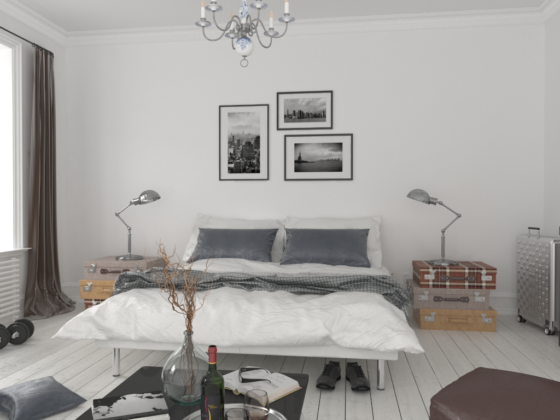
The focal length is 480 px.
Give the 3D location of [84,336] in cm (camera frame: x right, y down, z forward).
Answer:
(-118, 77, 293)

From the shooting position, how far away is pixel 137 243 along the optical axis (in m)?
5.40

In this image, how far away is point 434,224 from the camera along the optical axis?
496 cm

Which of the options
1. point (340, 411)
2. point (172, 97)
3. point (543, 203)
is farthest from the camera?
point (172, 97)

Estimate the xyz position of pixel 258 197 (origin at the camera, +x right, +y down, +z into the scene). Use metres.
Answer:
(-0.23, -0.14, 5.20)

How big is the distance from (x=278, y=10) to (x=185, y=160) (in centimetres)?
183

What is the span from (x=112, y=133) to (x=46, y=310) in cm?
200

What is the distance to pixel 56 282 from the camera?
17.1ft

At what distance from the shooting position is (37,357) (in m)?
3.51

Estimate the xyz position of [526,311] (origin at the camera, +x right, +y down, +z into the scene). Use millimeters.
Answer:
(2245, 927, 4410)

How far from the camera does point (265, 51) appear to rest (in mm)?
5176

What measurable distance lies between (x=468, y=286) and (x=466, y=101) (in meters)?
1.90

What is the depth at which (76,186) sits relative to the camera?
5.49 meters

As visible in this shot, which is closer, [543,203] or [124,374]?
[124,374]

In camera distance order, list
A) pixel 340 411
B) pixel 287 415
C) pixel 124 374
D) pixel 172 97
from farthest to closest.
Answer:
pixel 172 97, pixel 124 374, pixel 340 411, pixel 287 415

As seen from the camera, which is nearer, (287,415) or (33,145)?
(287,415)

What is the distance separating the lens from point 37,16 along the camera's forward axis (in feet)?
16.1

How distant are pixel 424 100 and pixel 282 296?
2.88 meters

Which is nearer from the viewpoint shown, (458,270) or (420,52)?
(458,270)

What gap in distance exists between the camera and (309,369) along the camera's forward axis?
3239 mm

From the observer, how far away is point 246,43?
277 centimetres

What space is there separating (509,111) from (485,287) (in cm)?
185

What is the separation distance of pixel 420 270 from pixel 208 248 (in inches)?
77.1
